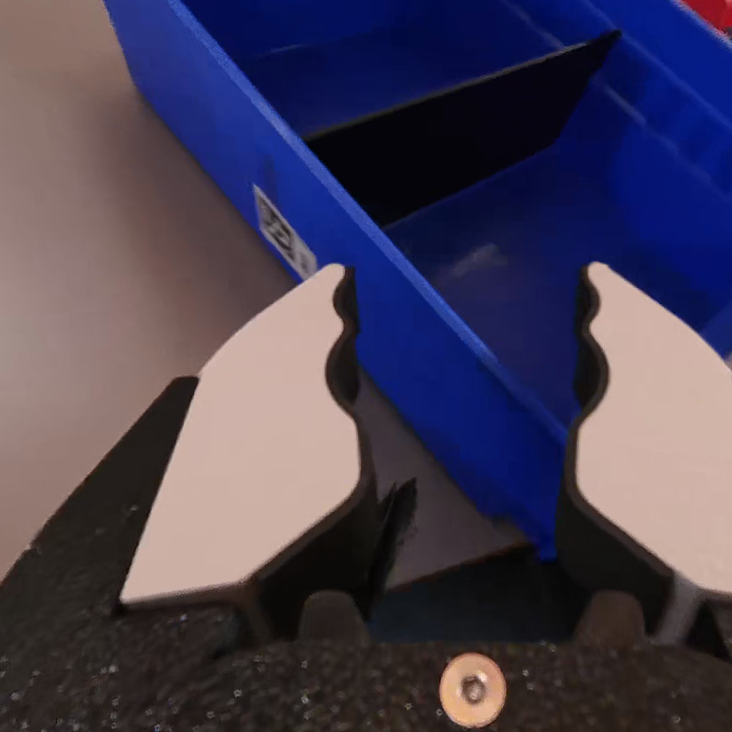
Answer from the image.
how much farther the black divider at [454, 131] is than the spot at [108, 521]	15 cm.
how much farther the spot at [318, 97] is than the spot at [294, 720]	24 cm.
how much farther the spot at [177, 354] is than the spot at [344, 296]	11 cm.
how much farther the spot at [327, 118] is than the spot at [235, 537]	22 cm.
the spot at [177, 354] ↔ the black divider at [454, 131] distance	15 cm.
